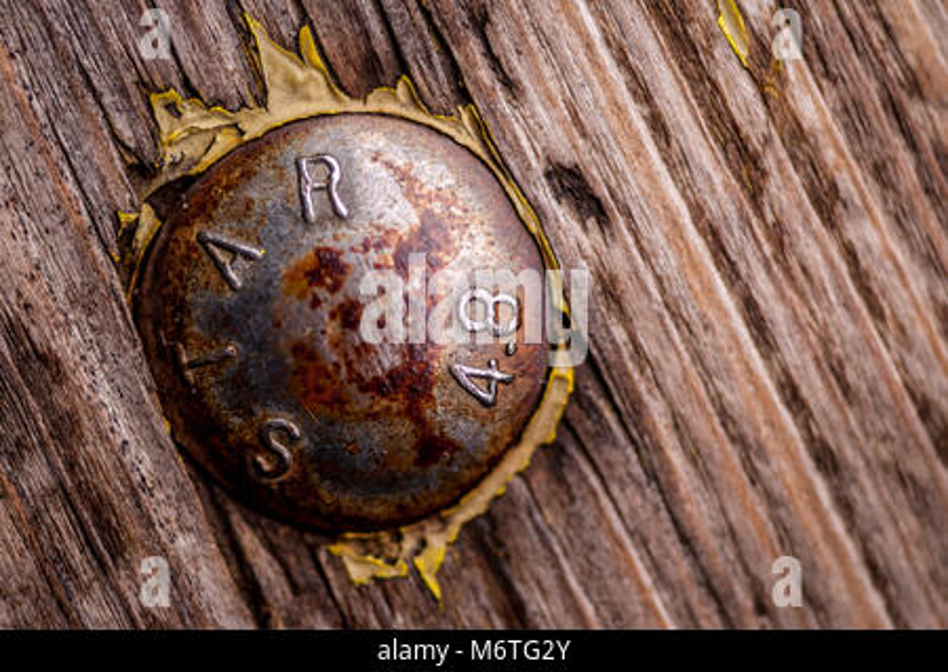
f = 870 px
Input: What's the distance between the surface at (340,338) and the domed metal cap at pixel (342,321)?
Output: 1 mm
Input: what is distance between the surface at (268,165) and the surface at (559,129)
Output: 17 mm
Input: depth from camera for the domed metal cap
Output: 46 mm
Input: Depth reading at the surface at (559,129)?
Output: 51 mm
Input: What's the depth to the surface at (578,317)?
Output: 51 mm
